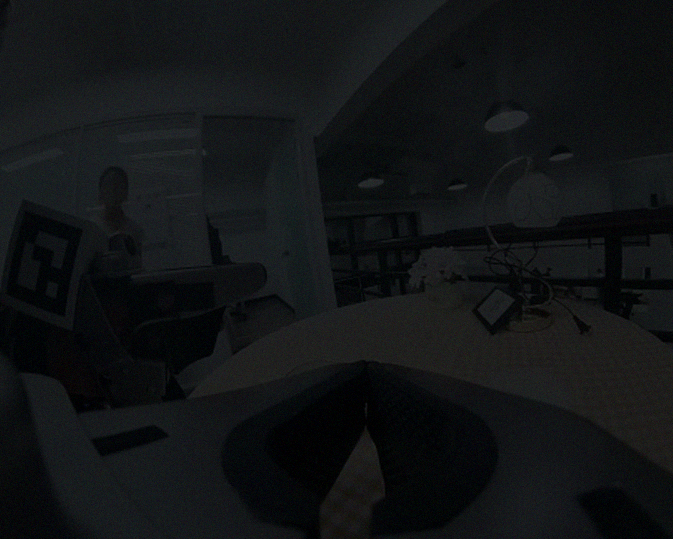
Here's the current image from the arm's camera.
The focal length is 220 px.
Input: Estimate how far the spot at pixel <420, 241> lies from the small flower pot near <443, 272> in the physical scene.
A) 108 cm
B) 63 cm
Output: B)
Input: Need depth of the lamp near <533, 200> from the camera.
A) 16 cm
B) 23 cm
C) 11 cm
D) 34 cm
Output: D)
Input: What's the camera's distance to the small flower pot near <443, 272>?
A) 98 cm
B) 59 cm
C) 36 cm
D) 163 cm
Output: B)
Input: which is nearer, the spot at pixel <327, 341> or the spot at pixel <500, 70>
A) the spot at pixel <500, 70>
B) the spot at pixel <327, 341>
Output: B)
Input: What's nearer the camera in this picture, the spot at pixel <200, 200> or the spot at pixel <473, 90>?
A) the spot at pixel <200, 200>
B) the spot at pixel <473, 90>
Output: A)
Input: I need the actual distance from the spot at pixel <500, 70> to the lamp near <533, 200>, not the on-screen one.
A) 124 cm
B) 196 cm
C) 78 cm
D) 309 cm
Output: D)
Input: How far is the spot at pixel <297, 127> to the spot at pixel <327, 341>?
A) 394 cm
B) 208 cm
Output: B)
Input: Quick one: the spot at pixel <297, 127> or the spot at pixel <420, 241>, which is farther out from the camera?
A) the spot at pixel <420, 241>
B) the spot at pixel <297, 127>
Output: B)
